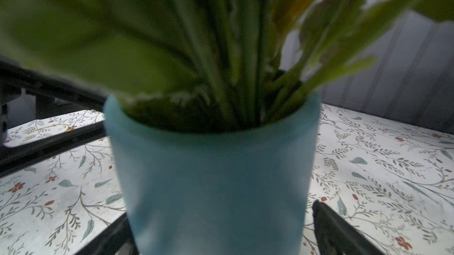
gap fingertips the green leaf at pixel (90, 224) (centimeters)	25.1
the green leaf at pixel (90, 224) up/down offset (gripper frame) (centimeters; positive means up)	-14.2
